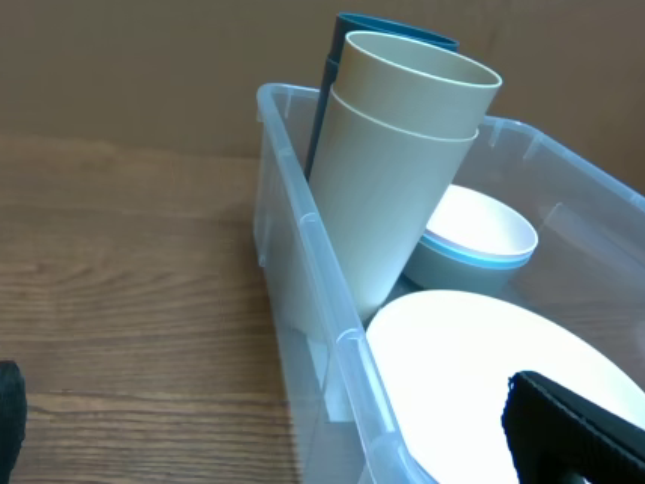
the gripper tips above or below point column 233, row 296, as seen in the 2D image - Below.
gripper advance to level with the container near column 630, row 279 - 22.6 centimetres.
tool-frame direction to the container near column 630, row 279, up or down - Down.
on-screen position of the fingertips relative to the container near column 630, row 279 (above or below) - Below.
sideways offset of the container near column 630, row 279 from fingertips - Right by 26.4 centimetres.
